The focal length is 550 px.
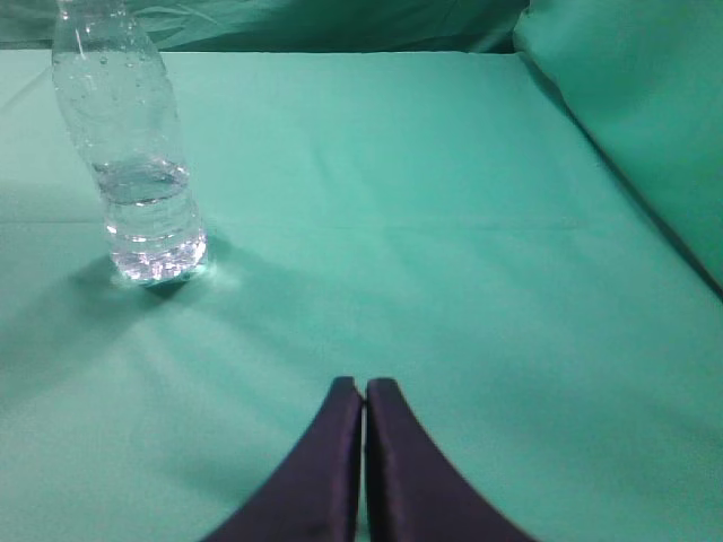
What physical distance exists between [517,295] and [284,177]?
0.665 ft

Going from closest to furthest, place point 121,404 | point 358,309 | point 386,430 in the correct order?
point 386,430 < point 121,404 < point 358,309

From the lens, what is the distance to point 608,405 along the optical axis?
0.855ft

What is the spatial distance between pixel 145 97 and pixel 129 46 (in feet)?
0.076

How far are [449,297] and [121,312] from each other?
0.188m

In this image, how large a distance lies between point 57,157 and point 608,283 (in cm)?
42.4

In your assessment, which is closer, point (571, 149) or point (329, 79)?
point (571, 149)

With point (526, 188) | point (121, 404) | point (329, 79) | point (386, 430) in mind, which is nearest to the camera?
point (386, 430)

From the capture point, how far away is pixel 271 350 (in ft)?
0.961

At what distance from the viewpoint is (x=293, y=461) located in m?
0.082

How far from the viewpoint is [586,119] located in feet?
1.510

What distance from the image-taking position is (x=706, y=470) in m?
0.235

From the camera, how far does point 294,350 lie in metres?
0.292

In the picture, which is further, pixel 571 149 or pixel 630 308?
pixel 571 149

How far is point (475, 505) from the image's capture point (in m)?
0.072

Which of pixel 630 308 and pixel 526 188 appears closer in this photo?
pixel 630 308

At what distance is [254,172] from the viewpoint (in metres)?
0.437

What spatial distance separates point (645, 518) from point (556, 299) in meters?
0.124

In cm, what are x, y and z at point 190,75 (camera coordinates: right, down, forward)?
(-18.5, -18.7, 59.4)

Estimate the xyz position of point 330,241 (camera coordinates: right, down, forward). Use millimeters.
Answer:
(-22, -6, 365)

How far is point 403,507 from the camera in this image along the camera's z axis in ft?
0.232

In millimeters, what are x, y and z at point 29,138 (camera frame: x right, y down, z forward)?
(-288, -97, 482)
